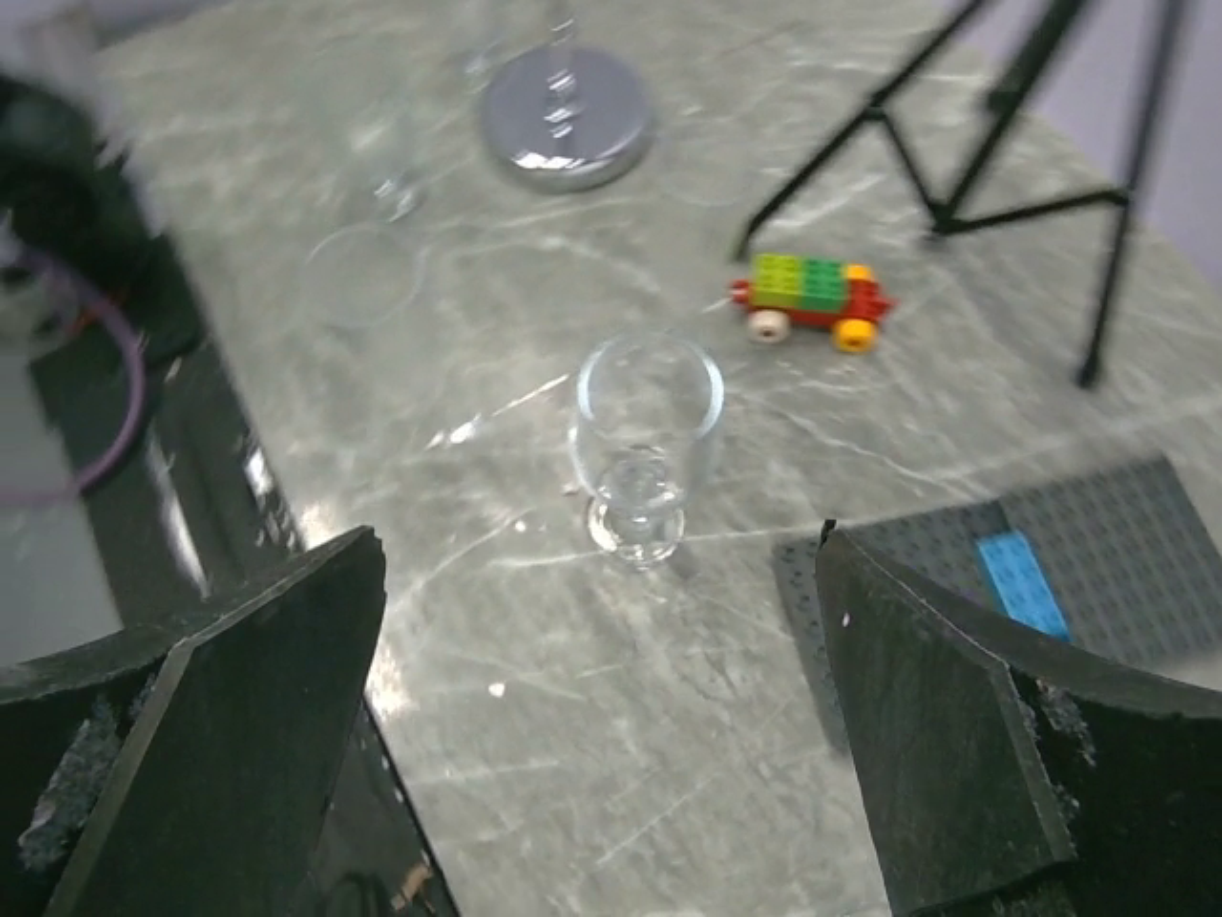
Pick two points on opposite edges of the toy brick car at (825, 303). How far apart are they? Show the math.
True size ≈ 11.4 cm
Edge pixels: (731, 293), (887, 311)
Size in the image = √((887 - 731)² + (311 - 293)²) = 157 px
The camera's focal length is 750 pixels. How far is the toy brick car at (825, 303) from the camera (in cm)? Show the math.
Depth = focal length · true size / size in the image = 750 · 11.4 / 157 = 54.5 cm
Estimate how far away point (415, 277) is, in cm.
58.4
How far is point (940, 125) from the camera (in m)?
0.65
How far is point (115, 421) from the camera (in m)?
0.53
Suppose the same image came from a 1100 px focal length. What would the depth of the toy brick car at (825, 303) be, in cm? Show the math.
Depth = focal length · true size / size in the image = 1100 · 11.4 / 157 = 79.9 cm
